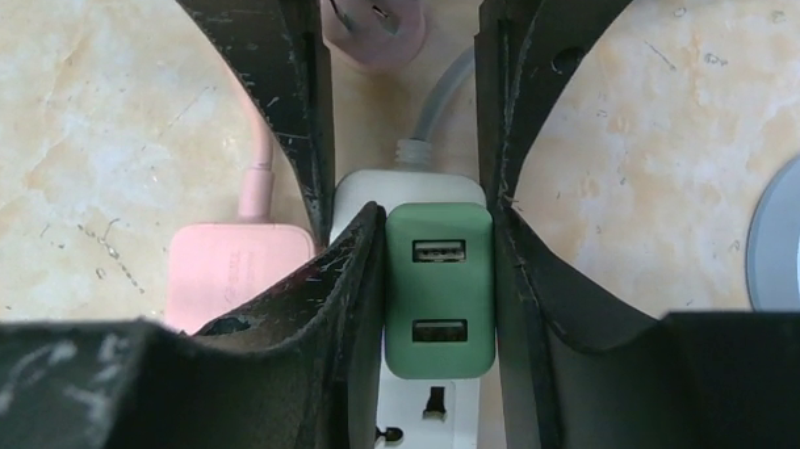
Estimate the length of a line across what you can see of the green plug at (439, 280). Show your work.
Real size: about 3.9 cm
Opposite edges: (439, 204), (439, 378)
Apparent size = 378 - 204 = 174 px
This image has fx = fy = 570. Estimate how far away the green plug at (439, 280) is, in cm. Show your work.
Depth = focal length * real size / apparent size = 570 * 3.9 / 174 = 12.8 cm
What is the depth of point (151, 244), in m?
0.198
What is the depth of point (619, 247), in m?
0.225
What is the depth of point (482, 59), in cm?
17.5
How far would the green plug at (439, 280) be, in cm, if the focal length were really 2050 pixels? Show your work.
Depth = focal length * real size / apparent size = 2050 * 3.9 / 174 = 45.9 cm
